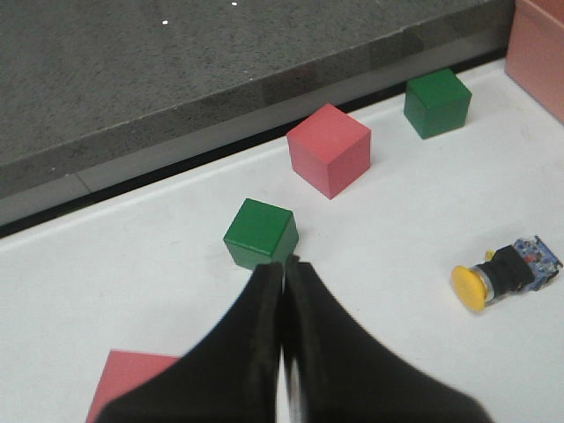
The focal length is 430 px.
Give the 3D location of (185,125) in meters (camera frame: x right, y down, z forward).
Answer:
(-0.097, -0.069, 0.437)

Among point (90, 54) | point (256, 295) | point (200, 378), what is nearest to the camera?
point (200, 378)

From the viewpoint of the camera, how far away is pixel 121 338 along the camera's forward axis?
0.389 m

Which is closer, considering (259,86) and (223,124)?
(259,86)

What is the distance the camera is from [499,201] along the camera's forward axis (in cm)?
41.3

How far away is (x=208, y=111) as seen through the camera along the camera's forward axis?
43.3cm

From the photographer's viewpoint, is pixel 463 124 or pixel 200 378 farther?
pixel 463 124

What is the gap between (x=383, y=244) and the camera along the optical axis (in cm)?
40.5

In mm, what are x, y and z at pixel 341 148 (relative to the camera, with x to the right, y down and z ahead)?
(55, -42, 402)

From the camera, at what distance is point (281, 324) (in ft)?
0.343

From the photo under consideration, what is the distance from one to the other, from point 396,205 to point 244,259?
157 mm

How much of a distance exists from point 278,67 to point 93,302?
0.287 m

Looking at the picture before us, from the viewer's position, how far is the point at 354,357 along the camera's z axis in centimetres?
6.8

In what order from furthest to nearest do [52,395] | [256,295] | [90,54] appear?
[90,54]
[52,395]
[256,295]

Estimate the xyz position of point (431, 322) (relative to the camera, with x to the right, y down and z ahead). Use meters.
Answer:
(0.122, 0.106, 0.359)

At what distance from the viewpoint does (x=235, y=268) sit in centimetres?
41.4

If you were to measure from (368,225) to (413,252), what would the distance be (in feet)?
0.159

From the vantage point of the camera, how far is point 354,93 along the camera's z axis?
18.89 inches

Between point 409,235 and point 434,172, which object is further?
point 434,172

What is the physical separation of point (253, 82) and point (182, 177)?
0.455 feet

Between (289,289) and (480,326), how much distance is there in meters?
0.308

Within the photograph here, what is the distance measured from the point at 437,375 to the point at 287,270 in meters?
0.284

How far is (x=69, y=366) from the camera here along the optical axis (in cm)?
38.2
